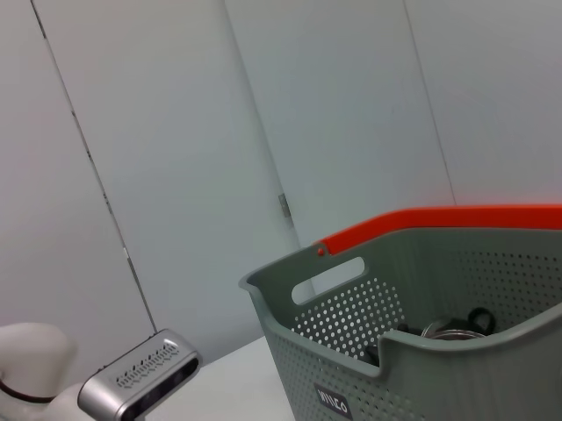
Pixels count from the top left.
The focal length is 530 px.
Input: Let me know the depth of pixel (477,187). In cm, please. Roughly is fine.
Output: The camera is 61cm from pixel (477,187).
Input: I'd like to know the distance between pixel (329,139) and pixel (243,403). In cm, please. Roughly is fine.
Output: About 40cm apart.
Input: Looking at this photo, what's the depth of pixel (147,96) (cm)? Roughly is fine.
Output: It's 91cm away.
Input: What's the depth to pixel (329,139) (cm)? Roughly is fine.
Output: Approximately 81cm.
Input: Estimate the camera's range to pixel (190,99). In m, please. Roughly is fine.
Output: It's roughly 0.94m from the lens.
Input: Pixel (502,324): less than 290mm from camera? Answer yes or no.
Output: No
